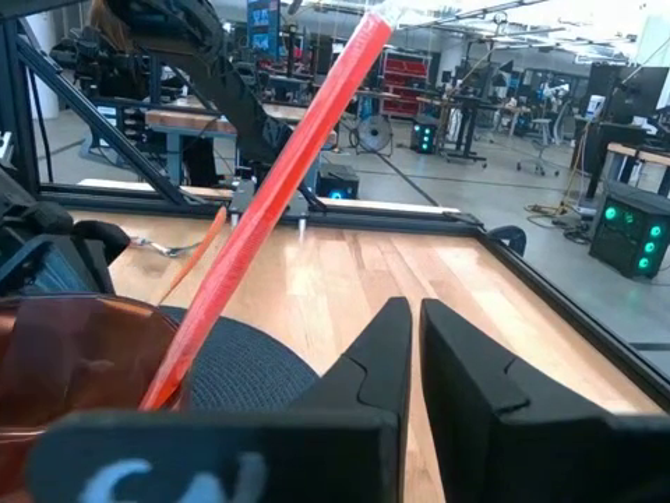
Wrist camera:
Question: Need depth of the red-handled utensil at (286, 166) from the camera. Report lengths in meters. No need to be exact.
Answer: 0.1

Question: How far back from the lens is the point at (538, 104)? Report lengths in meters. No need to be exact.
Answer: 4.5

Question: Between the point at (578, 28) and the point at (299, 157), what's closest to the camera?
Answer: point at (299, 157)

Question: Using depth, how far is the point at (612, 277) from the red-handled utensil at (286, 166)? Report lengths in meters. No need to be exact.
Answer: 3.4

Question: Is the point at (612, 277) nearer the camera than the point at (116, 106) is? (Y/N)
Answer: N

